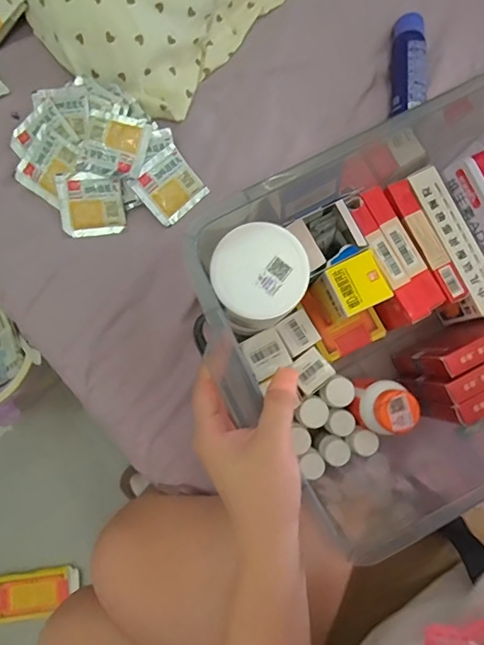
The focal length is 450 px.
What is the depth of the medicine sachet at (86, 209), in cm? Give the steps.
Opposite edges: (59, 207), (124, 207)
Real span ≈ 7.2 cm
Span in pixels = 124 − 59 = 65 px
Depth = focal length × real span ÷ span in pixels = 450 × 7.2 ÷ 65 = 49.8 cm
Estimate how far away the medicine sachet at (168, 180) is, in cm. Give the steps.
Opposite edges: (147, 161), (188, 211)
Real span ≈ 7.3 cm
Span in pixels = √((188 − 147)² + (211 − 161)²) = 65 px
Depth = focal length × real span ÷ span in pixels = 450 × 7.3 ÷ 65 = 50.5 cm
